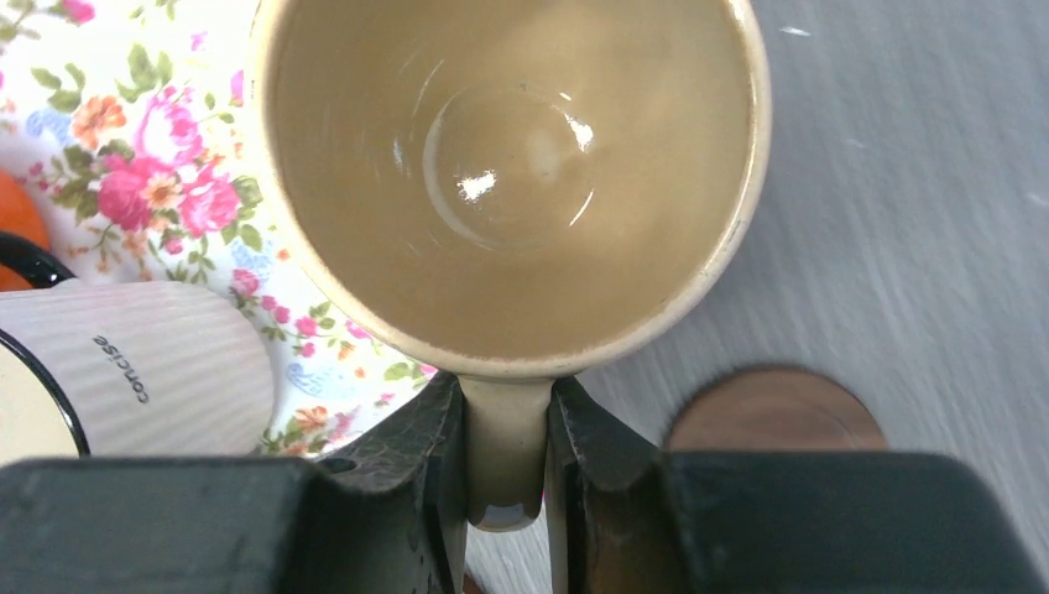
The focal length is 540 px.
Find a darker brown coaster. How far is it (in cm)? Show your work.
Pixel: (773, 408)
Endpoints: (684, 408), (865, 408)
Size in pixels = 865 - 684 = 181 px
Real size ~ 7.0 cm
Distance = focal length * real size / size in pixels = 540 * 7.0 / 181 = 20.9 cm
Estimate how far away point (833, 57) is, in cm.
20.2
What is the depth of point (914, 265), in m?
0.21
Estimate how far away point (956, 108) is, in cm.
20.0
